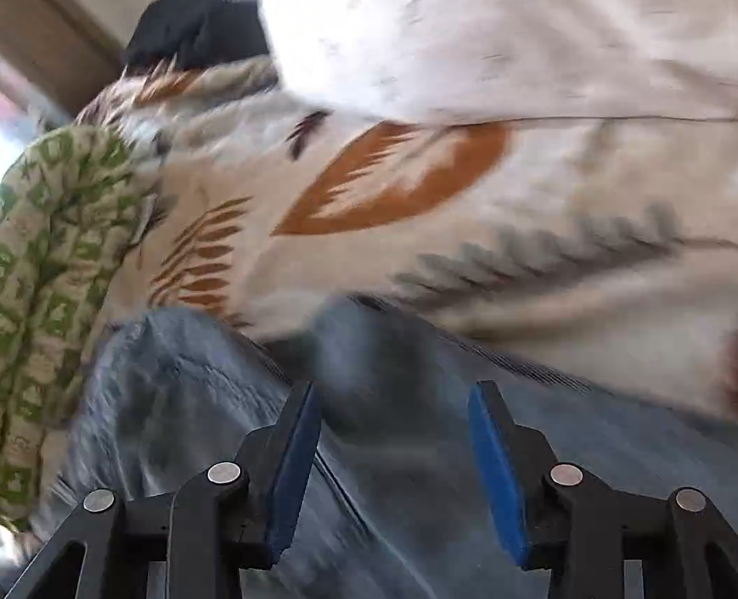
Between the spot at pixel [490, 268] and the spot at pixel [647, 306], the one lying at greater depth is the spot at pixel [490, 268].
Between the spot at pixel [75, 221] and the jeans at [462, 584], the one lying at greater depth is the spot at pixel [75, 221].
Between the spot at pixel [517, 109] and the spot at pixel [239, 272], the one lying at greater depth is the spot at pixel [239, 272].
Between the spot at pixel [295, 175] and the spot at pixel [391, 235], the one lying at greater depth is the spot at pixel [295, 175].
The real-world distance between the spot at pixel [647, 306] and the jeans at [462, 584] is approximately 0.139 m.
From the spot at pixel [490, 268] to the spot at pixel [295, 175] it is 0.187 m.
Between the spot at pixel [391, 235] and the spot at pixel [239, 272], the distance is 0.121 m.
